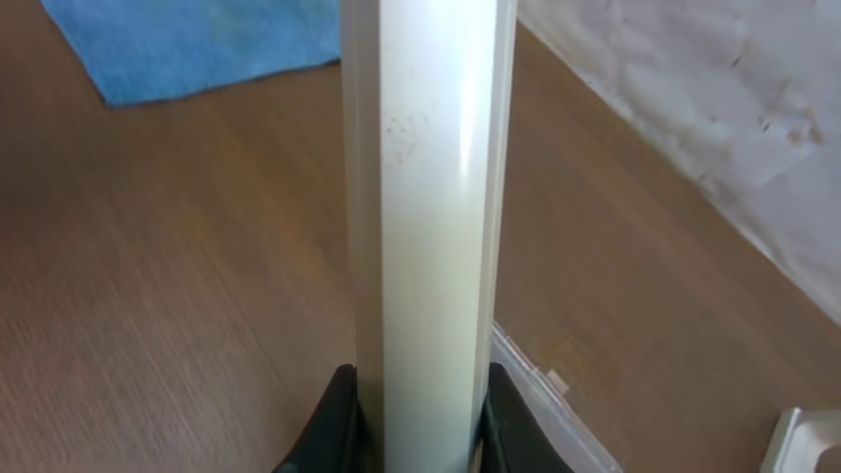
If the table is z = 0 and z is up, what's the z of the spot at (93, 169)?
0.0 inches
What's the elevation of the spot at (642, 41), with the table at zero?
2.8 inches
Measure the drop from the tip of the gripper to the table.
5.9 inches
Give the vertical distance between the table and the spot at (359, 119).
8.0 inches
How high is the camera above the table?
9.6 inches
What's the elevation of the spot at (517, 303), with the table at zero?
0.0 inches
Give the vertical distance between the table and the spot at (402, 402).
6.8 inches
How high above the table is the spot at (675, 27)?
3.9 inches
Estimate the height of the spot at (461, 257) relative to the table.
7.7 inches
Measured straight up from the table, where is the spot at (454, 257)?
7.7 inches
